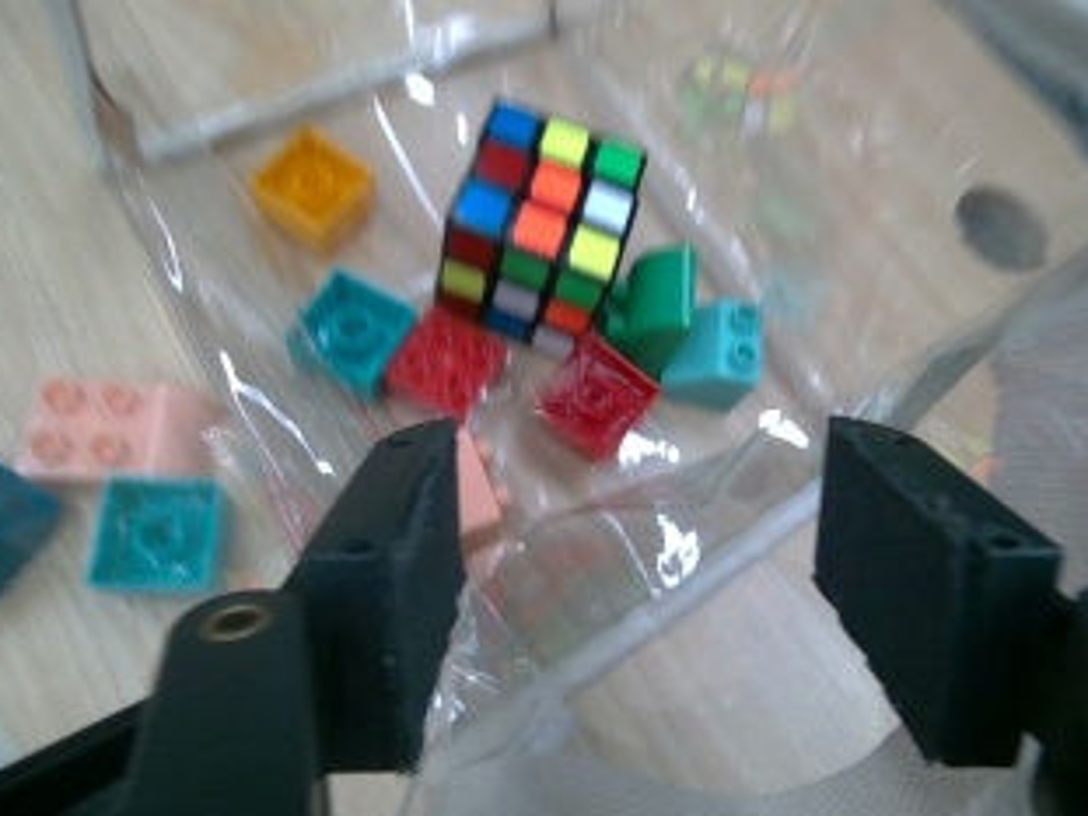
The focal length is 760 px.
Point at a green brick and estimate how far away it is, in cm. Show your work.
Location: (652, 292)
Edge pixels: (624, 352), (692, 254)
Span in the image = √((692 − 624)² + (352 − 254)²) = 119 px
Real span ≈ 4.0 cm
Distance from the camera = focal length × real span / span in the image = 760 × 4.0 / 119 = 25.5 cm
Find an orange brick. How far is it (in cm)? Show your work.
Location: (313, 180)
Edge pixels: (272, 154), (354, 225)
Span in the image = √((354 − 272)² + (225 − 154)²) = 108 px
Real span ≈ 3.6 cm
Distance from the camera = focal length × real span / span in the image = 760 × 3.6 / 108 = 25.3 cm
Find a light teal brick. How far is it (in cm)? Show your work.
Location: (159, 534)
Edge pixels: (96, 535), (225, 535)
Span in the image = 225 − 96 = 129 px
Real span ≈ 3.5 cm
Distance from the camera = focal length × real span / span in the image = 760 × 3.5 / 129 = 20.6 cm
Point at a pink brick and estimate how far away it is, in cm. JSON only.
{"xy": [99, 425], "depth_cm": 22.5}
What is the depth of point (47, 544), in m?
0.229
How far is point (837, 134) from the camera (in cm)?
36.0
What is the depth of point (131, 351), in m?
0.255
